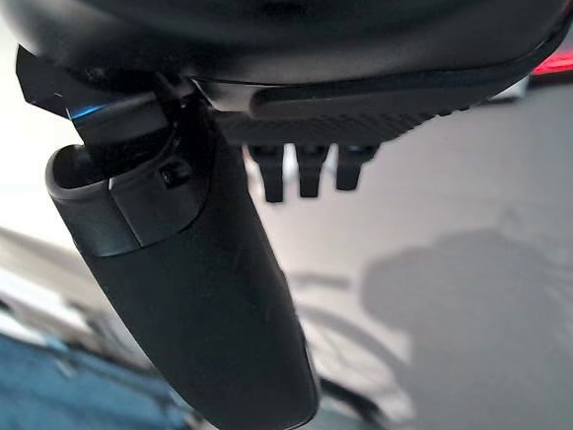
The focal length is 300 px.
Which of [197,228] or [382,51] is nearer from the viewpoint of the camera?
[382,51]

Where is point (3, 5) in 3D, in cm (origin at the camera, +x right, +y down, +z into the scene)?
(-4.4, -3.3, 4.6)

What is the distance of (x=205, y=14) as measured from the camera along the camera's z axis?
44mm

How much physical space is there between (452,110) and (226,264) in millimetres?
62

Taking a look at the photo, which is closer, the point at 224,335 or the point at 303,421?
the point at 224,335

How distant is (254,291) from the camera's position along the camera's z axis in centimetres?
8.3

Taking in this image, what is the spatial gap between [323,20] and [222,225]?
0.163ft

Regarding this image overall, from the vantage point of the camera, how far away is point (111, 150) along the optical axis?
63 millimetres

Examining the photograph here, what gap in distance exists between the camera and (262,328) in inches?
3.44

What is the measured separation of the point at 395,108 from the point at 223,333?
0.236 ft

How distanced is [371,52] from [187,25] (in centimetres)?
2.9

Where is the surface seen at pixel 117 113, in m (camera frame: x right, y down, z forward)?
(-0.033, -0.020, 0.059)

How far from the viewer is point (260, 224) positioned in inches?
3.74

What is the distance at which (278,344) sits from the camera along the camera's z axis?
92 mm

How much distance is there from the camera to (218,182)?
0.08 m

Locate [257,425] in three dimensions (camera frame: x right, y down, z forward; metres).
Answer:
(-0.011, 0.079, 0.108)

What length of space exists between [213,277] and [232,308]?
11 mm

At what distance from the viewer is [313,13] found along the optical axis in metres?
0.04

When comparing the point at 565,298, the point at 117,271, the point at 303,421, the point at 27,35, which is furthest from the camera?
the point at 565,298

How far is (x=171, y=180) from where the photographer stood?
68mm

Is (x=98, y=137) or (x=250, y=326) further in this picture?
(x=250, y=326)

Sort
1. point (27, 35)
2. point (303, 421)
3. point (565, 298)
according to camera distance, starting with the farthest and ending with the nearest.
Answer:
point (565, 298), point (303, 421), point (27, 35)

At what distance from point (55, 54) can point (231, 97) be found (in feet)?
0.10
